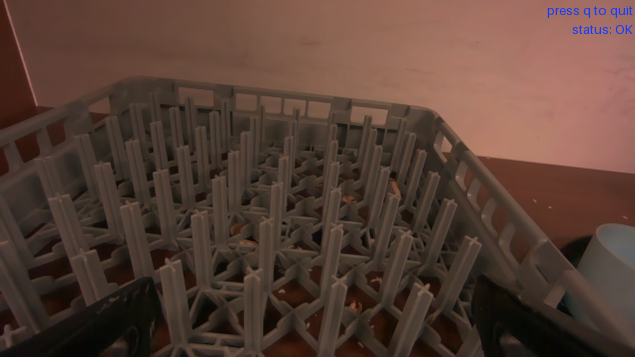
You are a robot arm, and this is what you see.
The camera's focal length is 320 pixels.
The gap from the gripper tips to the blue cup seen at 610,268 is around 297 mm.
